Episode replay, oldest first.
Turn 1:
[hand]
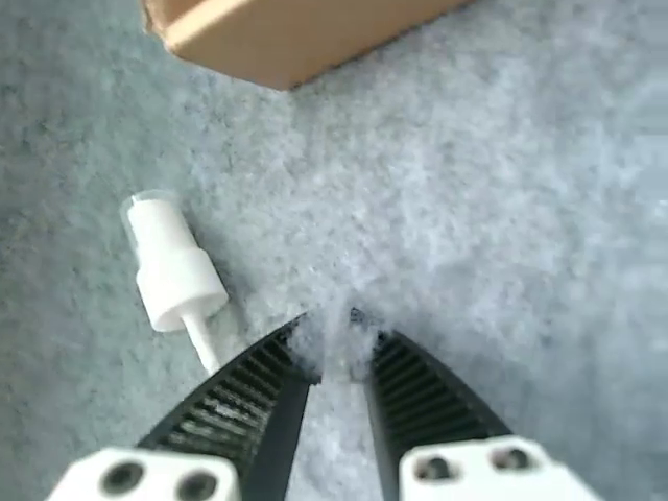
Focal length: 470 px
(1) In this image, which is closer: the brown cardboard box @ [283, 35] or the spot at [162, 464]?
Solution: spot at [162, 464]
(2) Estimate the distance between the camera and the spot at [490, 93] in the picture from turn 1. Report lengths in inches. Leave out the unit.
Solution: 4.2
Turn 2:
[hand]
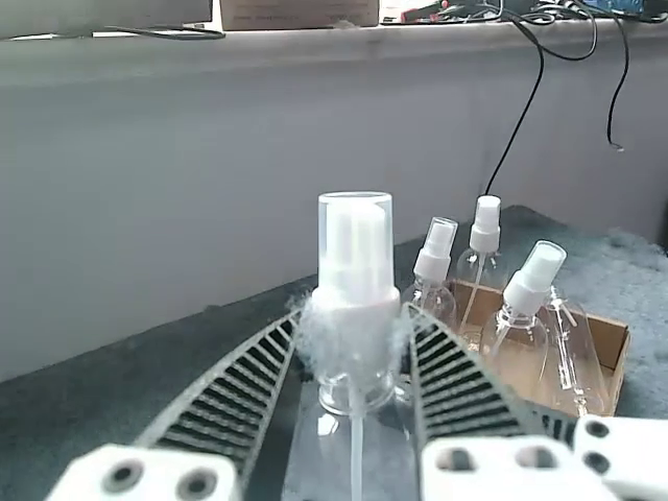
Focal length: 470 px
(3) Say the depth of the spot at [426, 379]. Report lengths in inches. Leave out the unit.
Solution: 3.8
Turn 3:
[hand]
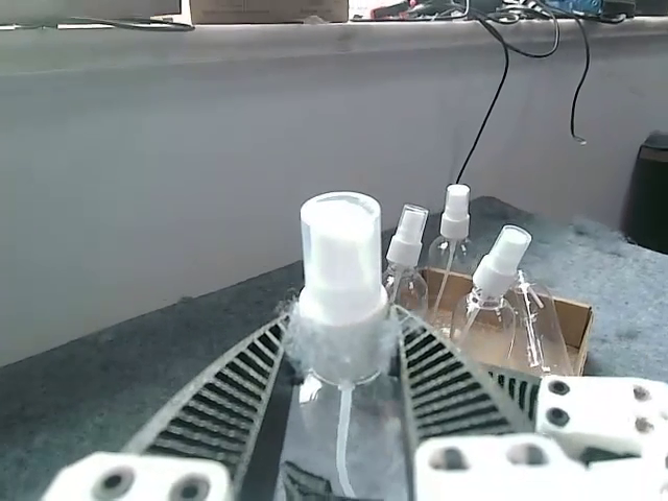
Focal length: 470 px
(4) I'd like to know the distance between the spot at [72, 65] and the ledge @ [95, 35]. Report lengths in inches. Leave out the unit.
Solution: 1.1
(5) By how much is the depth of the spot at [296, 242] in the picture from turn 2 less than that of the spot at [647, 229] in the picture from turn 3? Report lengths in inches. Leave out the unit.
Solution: 20.9
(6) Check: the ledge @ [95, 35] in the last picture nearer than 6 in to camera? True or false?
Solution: false
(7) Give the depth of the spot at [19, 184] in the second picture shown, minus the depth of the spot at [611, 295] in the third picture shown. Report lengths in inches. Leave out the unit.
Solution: -4.4
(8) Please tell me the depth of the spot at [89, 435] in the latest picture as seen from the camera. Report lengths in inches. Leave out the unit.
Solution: 13.7
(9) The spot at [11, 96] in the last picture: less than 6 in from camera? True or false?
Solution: false
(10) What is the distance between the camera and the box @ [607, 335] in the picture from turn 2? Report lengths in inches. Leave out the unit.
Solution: 15.2
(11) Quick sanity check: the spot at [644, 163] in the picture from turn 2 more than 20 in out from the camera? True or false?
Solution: true
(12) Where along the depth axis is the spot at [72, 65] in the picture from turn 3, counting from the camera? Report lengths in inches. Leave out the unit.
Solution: 14.0
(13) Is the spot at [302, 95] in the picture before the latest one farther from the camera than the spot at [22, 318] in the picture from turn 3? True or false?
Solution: true
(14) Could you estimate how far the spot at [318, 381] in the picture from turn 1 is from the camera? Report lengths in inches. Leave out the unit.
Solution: 4.7
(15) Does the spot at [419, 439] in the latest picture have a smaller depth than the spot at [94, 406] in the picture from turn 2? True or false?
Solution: true
